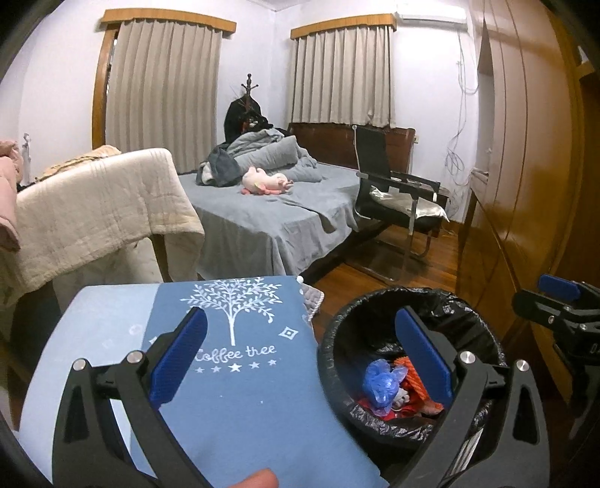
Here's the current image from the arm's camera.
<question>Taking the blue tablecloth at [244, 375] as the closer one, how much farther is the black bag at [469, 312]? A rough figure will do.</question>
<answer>7 cm</answer>
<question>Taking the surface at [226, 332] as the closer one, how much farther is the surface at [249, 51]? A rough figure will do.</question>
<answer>208 cm</answer>
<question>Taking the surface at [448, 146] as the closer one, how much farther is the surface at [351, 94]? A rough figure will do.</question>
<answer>37 cm</answer>
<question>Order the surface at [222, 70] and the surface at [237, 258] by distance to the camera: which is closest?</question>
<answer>the surface at [237, 258]</answer>
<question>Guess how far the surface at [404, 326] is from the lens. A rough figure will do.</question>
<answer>10 cm</answer>
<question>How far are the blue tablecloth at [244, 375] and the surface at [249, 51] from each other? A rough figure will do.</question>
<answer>381 cm</answer>
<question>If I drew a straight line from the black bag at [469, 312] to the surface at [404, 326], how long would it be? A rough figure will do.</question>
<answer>40 cm</answer>
